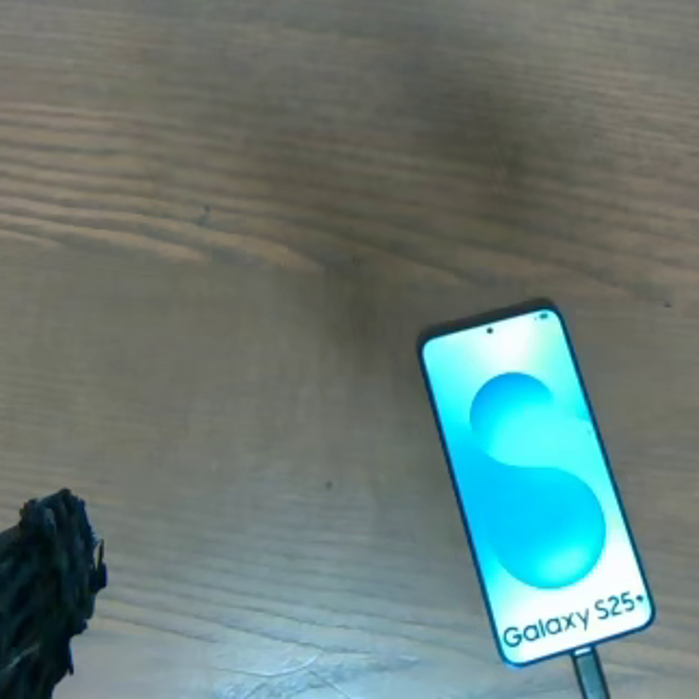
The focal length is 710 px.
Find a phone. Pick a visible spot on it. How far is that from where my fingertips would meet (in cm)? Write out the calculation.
Where the fingertips would meet: at (419, 559), depth ≈ 9.5 cm
Phone: at (565, 591), depth ≈ 32.2 cm
Forward = object depth − fingertip depth = 32.2 − 9.5 = 22.7 cm
Right of the fingertips ≈ 6.5 cm
Down from the fingertips ≈ 9.5 cm
Total distance = √(forward² + right² + down²) = √(22.7² + 6.5² + 9.5²) = 25.5 cm
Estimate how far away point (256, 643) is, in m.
0.318
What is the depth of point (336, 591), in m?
0.325
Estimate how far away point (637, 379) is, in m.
0.357
